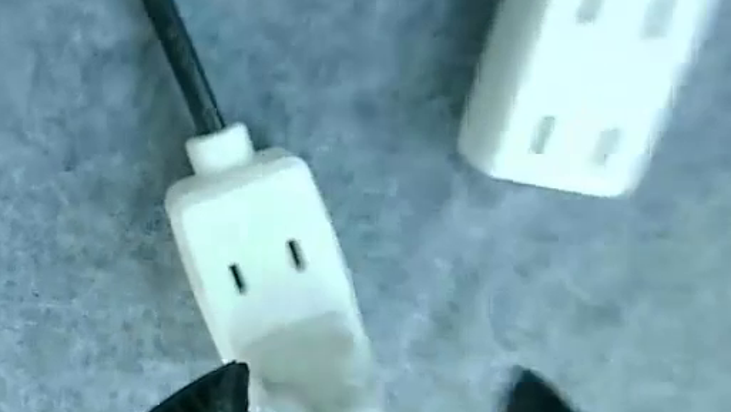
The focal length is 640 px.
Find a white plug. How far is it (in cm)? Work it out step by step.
Pixel: (606, 4)
Endpoints: (498, 8), (681, 76)
Size in pixels = sqrt((681 - 498)**2 + (76 - 8)**2) = 195 px
True size ~ 3.5 cm
Depth = focal length * true size / size in pixels = 640 * 3.5 / 195 = 11.5 cm
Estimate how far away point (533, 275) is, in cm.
15.0
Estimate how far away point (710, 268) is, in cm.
15.0
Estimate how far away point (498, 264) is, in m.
0.148
